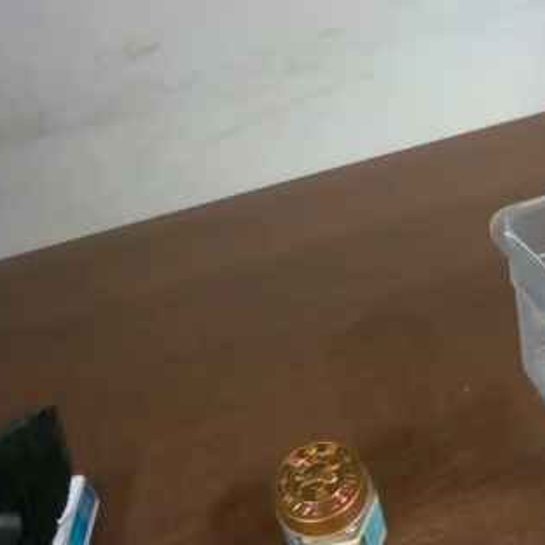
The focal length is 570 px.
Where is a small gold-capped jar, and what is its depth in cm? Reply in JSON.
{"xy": [329, 507], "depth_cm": 21.7}
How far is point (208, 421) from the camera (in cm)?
33.9
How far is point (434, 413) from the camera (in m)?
0.31
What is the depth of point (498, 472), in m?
0.27
